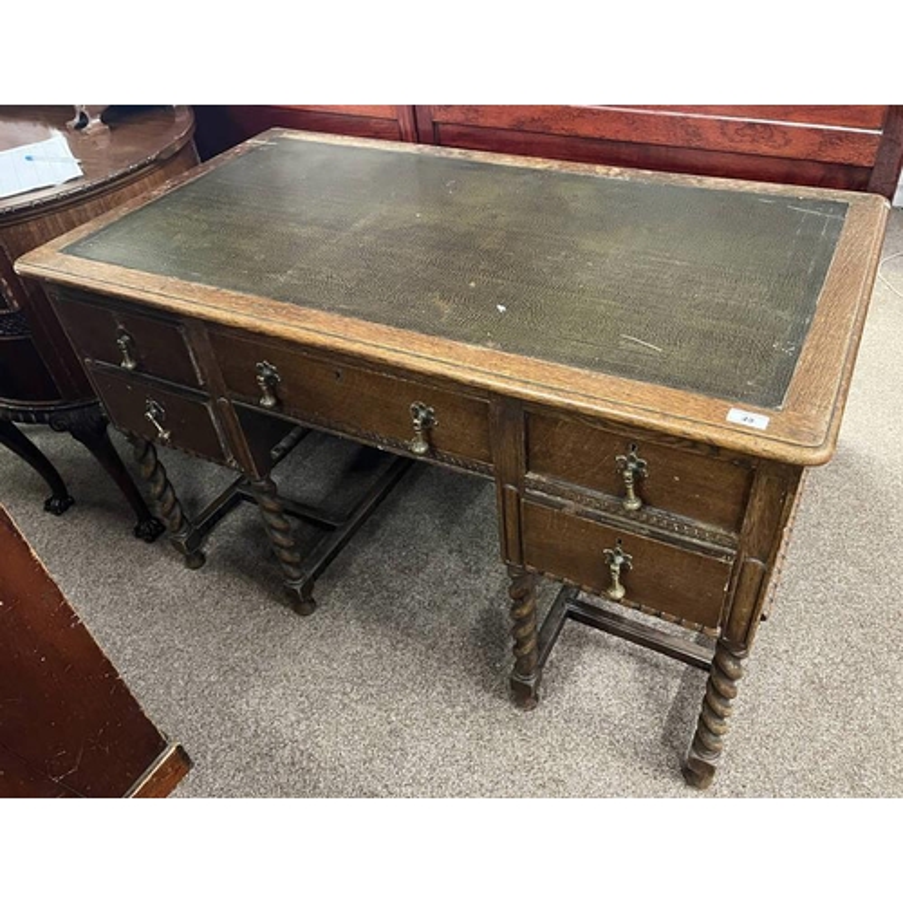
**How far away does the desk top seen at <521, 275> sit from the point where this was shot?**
5.3 ft

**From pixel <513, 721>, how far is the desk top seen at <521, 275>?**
2.4 ft

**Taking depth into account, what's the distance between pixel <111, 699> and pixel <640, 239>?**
3.2 ft

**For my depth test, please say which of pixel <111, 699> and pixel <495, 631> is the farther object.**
pixel <495, 631>

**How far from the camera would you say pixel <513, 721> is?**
6.3 ft

